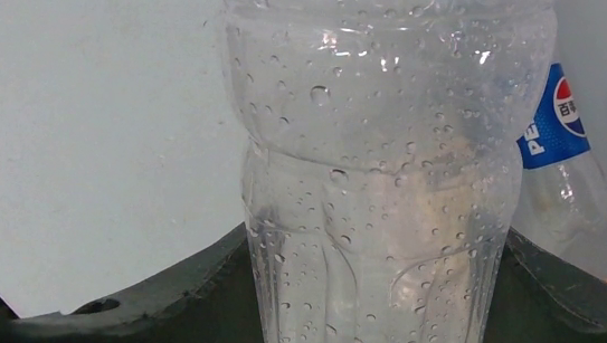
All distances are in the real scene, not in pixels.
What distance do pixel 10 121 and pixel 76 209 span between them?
0.063 metres

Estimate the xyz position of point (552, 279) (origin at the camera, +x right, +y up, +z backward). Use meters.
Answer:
(0.045, -0.020, -0.082)

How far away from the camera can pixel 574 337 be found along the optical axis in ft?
0.193

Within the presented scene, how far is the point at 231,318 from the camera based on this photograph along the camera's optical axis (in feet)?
0.330

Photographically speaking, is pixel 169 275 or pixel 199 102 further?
pixel 199 102

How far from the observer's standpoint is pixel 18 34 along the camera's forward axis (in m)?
0.311

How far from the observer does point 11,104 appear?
0.307m

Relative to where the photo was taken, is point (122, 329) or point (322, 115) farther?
point (322, 115)

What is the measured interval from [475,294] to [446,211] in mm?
24

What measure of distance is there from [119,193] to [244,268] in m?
0.234

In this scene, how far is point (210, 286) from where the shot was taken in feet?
0.301

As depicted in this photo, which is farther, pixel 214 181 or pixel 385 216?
pixel 214 181

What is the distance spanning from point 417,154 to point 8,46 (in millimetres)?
298

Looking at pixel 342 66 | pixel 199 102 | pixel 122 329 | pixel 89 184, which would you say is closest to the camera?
pixel 122 329

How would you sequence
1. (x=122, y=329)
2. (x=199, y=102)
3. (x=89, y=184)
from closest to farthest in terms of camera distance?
(x=122, y=329)
(x=89, y=184)
(x=199, y=102)

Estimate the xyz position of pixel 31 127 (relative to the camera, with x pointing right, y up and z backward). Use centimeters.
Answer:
(-15.9, 2.6, -30.9)

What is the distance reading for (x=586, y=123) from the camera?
431mm

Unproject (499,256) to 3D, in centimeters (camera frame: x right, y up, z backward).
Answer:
(4.3, -1.9, -10.1)

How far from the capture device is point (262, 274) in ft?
0.381

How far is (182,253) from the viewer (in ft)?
1.070

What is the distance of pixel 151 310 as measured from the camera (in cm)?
7.9

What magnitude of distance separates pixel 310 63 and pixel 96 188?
0.258 m

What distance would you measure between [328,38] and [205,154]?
25.3 centimetres
